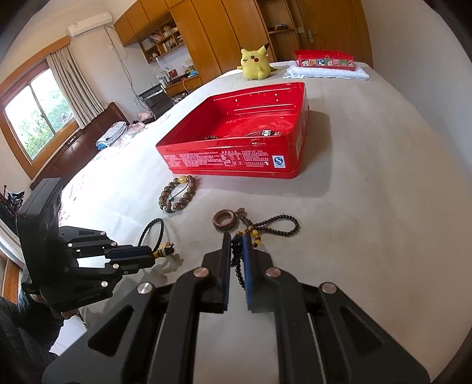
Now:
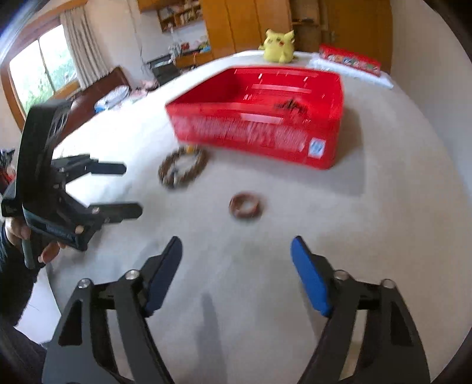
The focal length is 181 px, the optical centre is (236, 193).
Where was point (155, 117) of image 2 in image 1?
[152, 152]
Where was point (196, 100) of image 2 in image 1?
[181, 135]
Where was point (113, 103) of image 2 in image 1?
[113, 139]
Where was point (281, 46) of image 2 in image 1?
[257, 62]
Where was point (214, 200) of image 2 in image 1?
[202, 219]
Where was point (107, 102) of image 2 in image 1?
[107, 139]
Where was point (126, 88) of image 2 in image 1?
[123, 122]
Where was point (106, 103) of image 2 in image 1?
[106, 140]
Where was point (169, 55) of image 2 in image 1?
[159, 84]
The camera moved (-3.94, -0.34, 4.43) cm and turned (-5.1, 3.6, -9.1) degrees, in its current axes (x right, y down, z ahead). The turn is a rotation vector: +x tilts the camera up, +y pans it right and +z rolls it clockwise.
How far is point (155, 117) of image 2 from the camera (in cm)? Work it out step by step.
In image 1: (152, 152)
Lens distortion: too large to triangulate
Depth by eye ≈ 37.8 cm
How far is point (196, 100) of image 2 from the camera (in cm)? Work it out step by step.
In image 1: (181, 135)
Lens distortion: too large to triangulate
Depth by eye ≈ 29.5 cm
